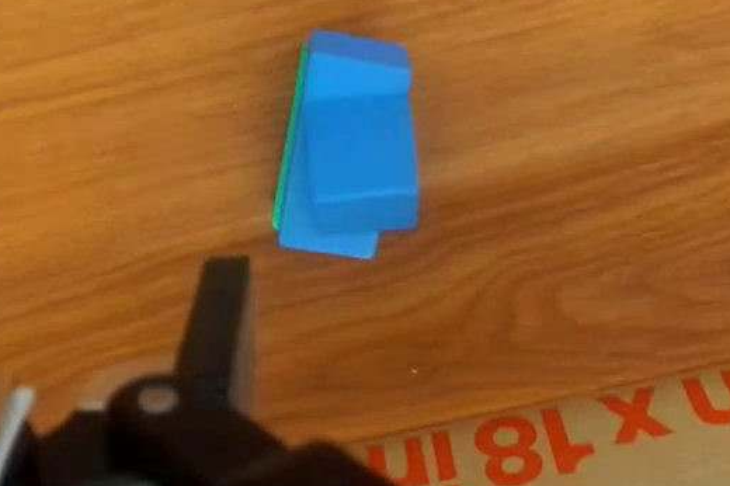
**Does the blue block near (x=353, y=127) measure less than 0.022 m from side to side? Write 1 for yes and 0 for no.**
0

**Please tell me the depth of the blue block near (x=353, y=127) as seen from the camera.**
30.3 cm

